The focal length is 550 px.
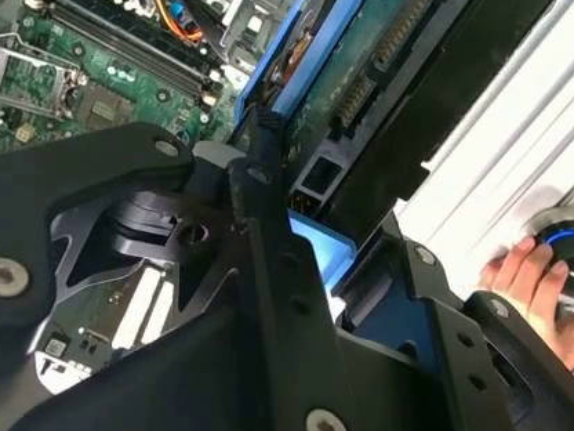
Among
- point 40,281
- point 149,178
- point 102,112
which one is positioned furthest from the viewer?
point 102,112

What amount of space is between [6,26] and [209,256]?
406 mm

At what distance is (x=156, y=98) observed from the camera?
1.464 ft

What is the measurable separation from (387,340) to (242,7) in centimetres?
21.9

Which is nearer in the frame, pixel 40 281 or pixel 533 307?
pixel 40 281

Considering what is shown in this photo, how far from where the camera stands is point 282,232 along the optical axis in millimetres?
101

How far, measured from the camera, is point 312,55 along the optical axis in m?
0.150

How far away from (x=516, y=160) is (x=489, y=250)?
9.6 centimetres

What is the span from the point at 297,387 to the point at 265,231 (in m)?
0.034

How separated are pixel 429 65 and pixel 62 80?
394 mm

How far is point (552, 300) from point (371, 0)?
16.35 inches

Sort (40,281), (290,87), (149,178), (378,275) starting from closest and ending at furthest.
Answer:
(40,281) → (149,178) → (378,275) → (290,87)

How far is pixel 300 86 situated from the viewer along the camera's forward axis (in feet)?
0.499

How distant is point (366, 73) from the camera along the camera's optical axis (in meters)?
0.121

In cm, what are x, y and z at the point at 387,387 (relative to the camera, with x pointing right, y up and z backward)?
(1.6, -2.7, -8.8)

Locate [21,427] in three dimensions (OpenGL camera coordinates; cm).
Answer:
(-2.9, -2.3, -5.9)

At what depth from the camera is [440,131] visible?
12.2cm

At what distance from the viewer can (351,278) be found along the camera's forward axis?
137mm

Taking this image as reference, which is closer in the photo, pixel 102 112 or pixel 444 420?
pixel 444 420

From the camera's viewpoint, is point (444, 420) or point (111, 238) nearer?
point (444, 420)

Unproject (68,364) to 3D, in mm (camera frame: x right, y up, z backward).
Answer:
(-157, -107, -393)

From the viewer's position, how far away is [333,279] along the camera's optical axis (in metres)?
0.138

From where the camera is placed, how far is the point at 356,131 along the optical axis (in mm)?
125
